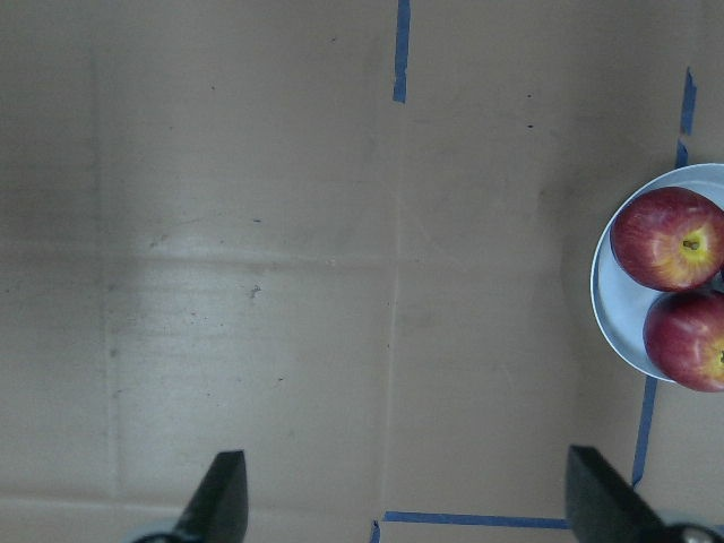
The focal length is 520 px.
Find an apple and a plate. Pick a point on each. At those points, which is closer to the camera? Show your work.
Apple: at (668, 236), depth ≈ 37.4 cm
Plate: at (622, 302), depth ≈ 44.9 cm
Compare the depths: 37.4 < 44.9
Answer: apple
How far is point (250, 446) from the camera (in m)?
0.477
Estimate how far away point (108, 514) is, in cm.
49.0
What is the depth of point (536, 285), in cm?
45.2
